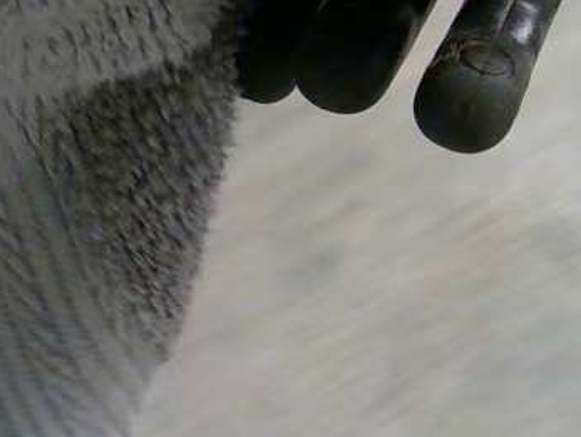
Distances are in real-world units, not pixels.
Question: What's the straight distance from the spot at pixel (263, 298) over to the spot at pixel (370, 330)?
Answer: Roughly 93 mm in a straight line.

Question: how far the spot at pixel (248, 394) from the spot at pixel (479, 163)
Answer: Best guess: 276 mm.

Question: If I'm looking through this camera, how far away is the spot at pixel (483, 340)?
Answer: Around 560 mm.

